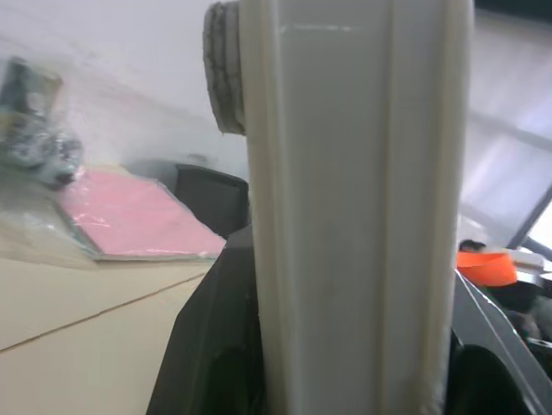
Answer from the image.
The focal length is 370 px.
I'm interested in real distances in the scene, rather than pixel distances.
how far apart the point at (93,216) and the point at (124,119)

I get 318 mm.

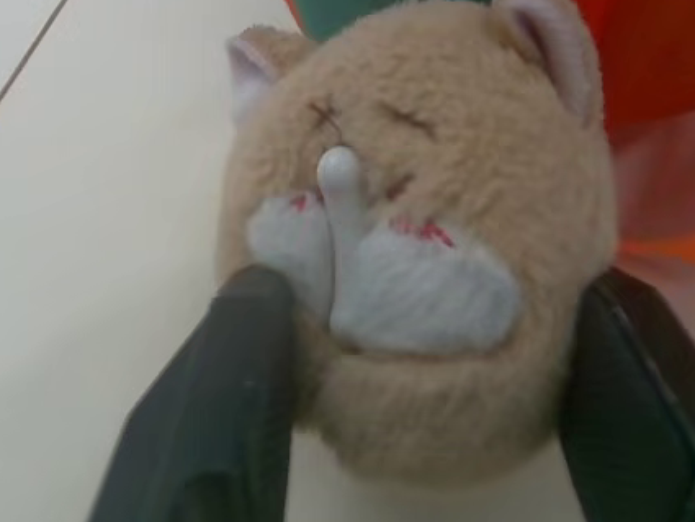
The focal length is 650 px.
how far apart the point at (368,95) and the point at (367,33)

I get 12 mm.

